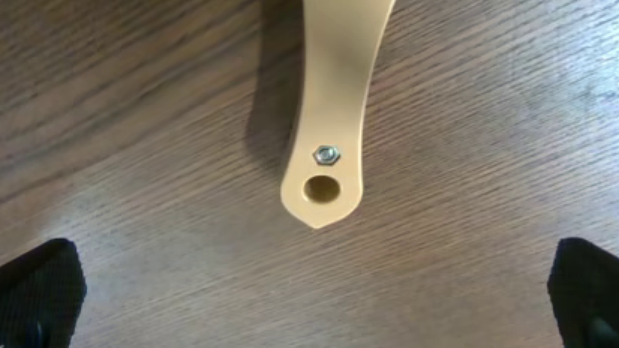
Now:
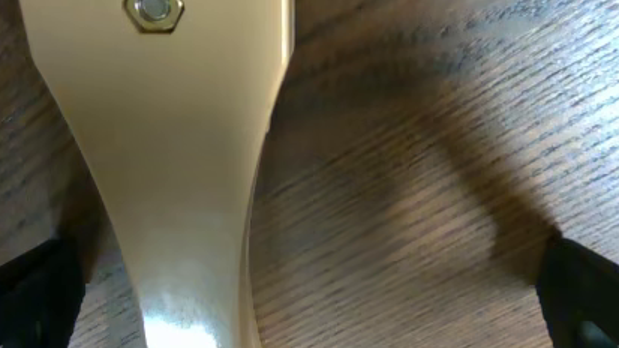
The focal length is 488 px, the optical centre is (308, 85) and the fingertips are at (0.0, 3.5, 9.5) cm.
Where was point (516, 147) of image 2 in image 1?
out of view
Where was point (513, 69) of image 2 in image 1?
out of view
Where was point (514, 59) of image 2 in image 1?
out of view
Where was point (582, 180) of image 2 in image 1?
[593, 23]
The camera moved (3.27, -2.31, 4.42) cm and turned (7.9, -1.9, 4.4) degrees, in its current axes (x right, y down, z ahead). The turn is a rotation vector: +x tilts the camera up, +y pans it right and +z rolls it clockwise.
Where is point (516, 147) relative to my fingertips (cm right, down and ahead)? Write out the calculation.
Match in image 1: out of view, so can't triangulate
Depth: about 8.8 cm
Right of the camera = (x - centre x) * depth / focal length = (516 - 308) * 8.8 / 488 = 3.8 cm
Down from the camera = (y - centre y) * depth / focal length = (147 - 85) * 8.8 / 488 = 1.1 cm
From the fingertips = (right, down, depth) - fingertips = (3.8, 1.1, 8.8) - (0.0, 3.5, 9.5) = (3.8, -2.4, -0.7) cm
Between the fingers? no
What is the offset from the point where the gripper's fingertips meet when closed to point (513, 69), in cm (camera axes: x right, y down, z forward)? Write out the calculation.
Match in image 1: out of view, so can't triangulate
Depth: about 8.2 cm
Right of the camera = (x - centre x) * depth / focal length = (513 - 308) * 8.2 / 488 = 3.4 cm
Down from the camera = (y - centre y) * depth / focal length = (69 - 85) * 8.2 / 488 = -0.3 cm
From the fingertips = (right, down, depth) - fingertips = (3.4, -0.3, 8.2) - (0.0, 3.5, 9.5) = (3.4, -3.8, -1.3) cm
Between the fingers? no
